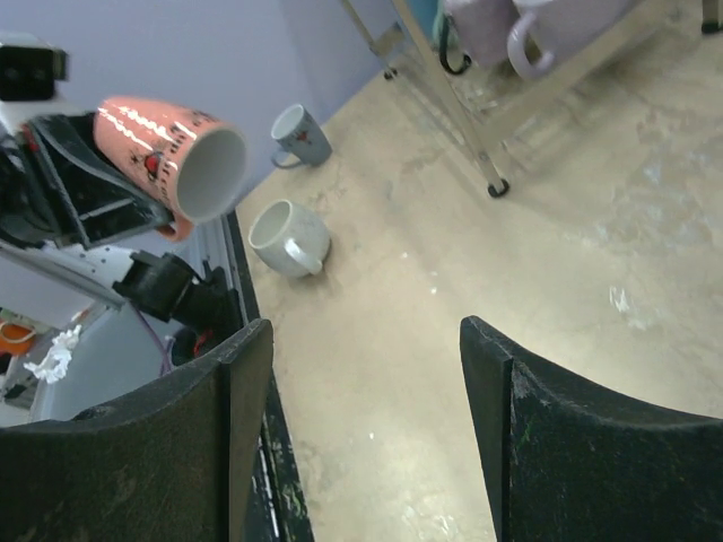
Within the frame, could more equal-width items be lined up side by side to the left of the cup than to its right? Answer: No
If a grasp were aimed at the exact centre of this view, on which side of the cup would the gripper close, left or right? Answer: Right
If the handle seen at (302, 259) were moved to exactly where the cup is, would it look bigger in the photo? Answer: Yes
